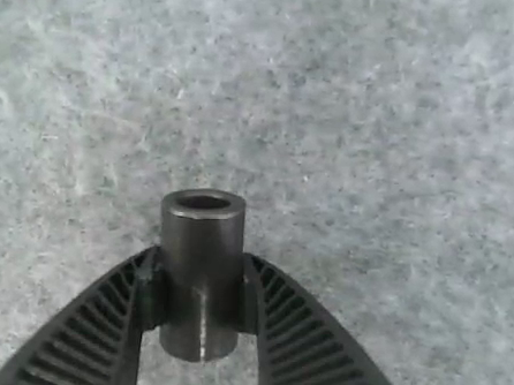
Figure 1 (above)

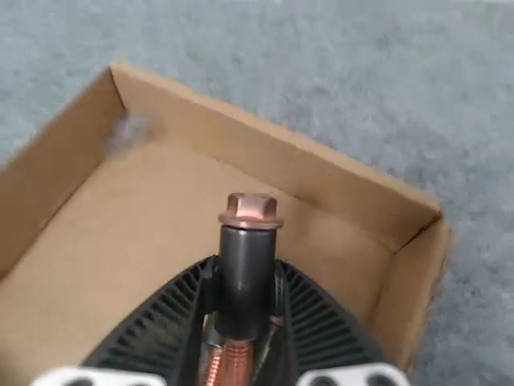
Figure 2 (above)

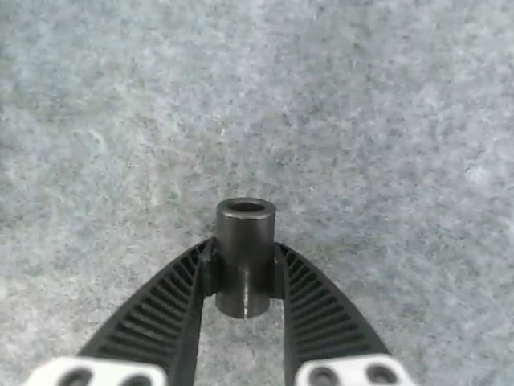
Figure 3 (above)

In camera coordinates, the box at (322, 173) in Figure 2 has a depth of 160 mm.
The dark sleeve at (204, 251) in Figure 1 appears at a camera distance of 115 mm.
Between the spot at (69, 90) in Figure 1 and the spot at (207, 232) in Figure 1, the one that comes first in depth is the spot at (207, 232) in Figure 1.
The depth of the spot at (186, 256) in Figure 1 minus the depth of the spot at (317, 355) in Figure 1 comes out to 20 mm.
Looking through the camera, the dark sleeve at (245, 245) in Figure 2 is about 114 mm away.
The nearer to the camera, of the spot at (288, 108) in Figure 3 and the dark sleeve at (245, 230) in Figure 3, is the dark sleeve at (245, 230) in Figure 3.
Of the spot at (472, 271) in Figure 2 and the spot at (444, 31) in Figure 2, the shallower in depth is the spot at (472, 271) in Figure 2.
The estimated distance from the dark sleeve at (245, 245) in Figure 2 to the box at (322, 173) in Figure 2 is 61 mm.
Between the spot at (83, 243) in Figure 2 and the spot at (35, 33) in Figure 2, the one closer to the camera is the spot at (83, 243) in Figure 2.
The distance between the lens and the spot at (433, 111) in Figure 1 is 143 mm.
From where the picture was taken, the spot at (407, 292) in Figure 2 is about 137 mm away.
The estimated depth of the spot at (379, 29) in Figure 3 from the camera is 142 mm.
